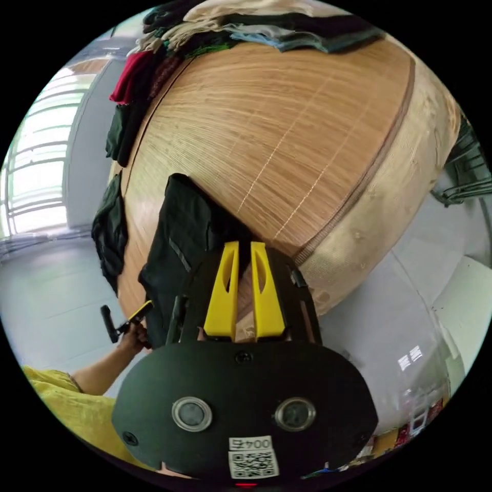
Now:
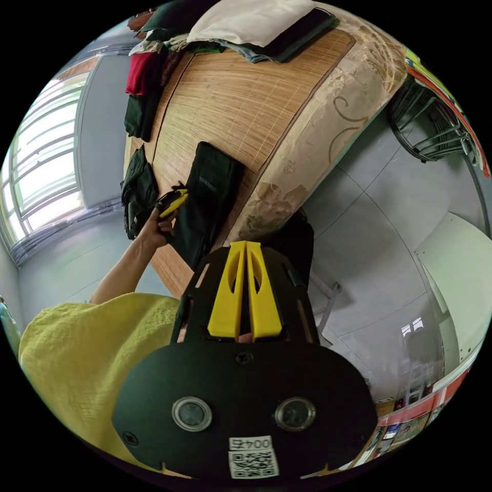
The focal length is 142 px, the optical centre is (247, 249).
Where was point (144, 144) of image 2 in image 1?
[121, 169]
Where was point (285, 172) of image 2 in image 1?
[351, 271]
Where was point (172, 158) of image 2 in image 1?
[143, 195]
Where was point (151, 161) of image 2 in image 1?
[124, 194]
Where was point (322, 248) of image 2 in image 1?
[334, 318]
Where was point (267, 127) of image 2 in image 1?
[320, 156]
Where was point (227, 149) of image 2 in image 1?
[221, 194]
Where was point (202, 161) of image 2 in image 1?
[173, 212]
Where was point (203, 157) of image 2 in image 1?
[176, 206]
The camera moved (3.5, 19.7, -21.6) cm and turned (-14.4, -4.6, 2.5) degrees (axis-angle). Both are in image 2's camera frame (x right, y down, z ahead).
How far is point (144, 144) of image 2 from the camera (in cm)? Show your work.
Match in image 1: (121, 169)
Lens distortion: too large to triangulate
Depth ≈ 71.1 cm
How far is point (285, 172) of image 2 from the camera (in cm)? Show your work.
Match in image 1: (351, 271)
Lens distortion: too large to triangulate
Depth ≈ 35.5 cm
